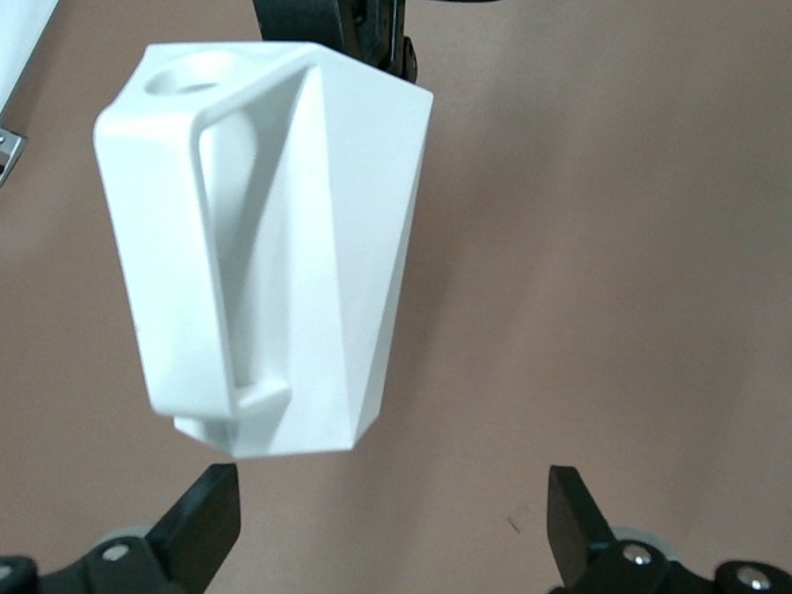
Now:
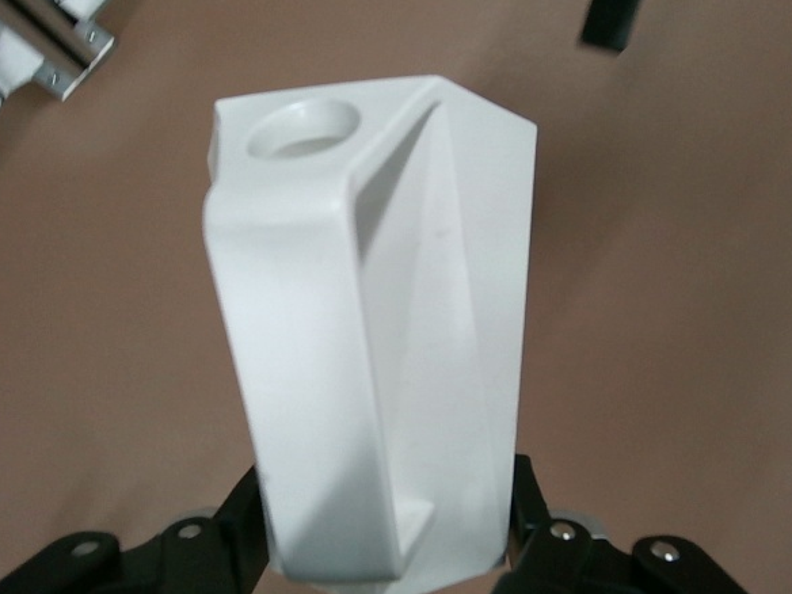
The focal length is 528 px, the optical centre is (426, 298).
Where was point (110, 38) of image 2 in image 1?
[17, 138]
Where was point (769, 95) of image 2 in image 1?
[658, 26]
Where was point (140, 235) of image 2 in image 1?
[88, 312]
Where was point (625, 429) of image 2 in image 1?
[590, 385]
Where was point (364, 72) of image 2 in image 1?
hidden
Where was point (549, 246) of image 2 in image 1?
[474, 227]
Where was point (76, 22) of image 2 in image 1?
out of view
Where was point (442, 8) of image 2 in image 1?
hidden
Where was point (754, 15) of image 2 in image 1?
out of view
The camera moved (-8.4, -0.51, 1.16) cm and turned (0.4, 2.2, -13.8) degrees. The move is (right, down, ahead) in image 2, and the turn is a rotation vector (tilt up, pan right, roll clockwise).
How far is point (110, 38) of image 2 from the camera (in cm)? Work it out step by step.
Same point in image 1: (17, 138)
Lens distortion: small
Without the rotation = (17, 138) rotated by (-0.4, -2.2, 13.8) degrees = (37, 40)
Disparity in x = 37 − 110 = -73 px
Pixels from centre = 37 − 426 = -389 px
Depth = (focal length × move right − pixels from centre × move ahead) / disparity = (528 × (-8.4) − (-389) × 1.16) / (-73) = (-4435.2 − (-451.24)) / (-73) = -3983.96 / (-73) = 54.6 cm
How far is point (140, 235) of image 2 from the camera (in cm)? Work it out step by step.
Same point in image 1: (88, 312)
Lens distortion: small
Without the rotation = (88, 312) rotated by (-0.4, -2.2, 13.8) degrees = (65, 230)
Disparity in x = 65 − 140 = -75 px
Pixels from centre = 65 − 426 = -361 px
Depth = (focal length × move right − pixels from centre × move ahead) / disparity = (528 × (-8.4) − (-361) × 1.16) / (-75) = (-4435.2 − (-418.76)) / (-75) = -4016.44 / (-75) = 53.6 cm
